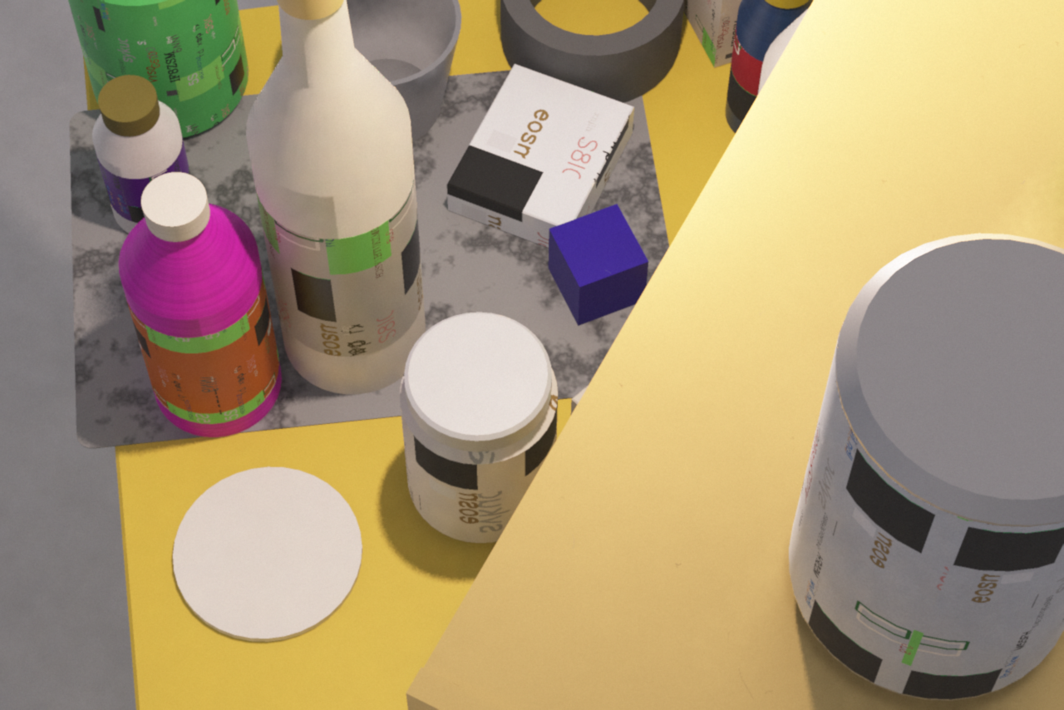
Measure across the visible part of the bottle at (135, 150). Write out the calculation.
Actual span ≈ 4.5 cm
Opposite edges: (98, 161), (182, 137)
Span in pixels = √((182 − 98)² + (161 − 137)²) = 87 px
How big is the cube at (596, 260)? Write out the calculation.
Actual span ≈ 5.4 cm
Opposite edges: (580, 217), (615, 311)
Span in pixels = √((615 − 580)² + (311 − 217)²) = 100 px
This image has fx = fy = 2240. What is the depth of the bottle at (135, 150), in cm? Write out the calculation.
Depth = focal length × actual span ÷ span in pixels = 2240 × 4.5 ÷ 87 = 115.9 cm
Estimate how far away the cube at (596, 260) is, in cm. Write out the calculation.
Depth = focal length × actual span ÷ span in pixels = 2240 × 5.4 ÷ 100 = 121.0 cm
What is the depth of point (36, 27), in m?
2.15
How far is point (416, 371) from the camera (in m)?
1.06
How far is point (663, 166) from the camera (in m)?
1.25
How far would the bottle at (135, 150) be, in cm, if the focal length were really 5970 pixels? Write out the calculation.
Depth = focal length × actual span ÷ span in pixels = 5970 × 4.5 ÷ 87 = 308.8 cm
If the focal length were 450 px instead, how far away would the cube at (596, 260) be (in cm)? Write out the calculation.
Depth = focal length × actual span ÷ span in pixels = 450 × 5.4 ÷ 100 = 24.3 cm
